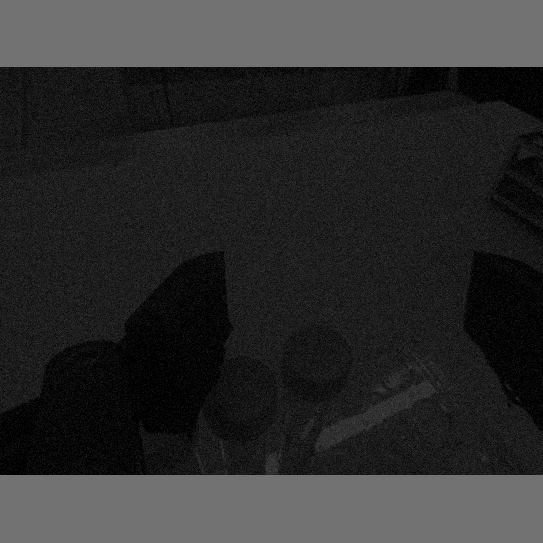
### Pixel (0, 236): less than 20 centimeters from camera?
No.

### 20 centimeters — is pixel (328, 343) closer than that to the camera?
Yes.

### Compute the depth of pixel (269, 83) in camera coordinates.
235.1 centimeters.

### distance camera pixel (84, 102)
213.8 centimeters.

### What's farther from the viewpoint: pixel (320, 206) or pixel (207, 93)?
Pixel (207, 93).

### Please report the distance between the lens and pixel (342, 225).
34.6 centimeters.

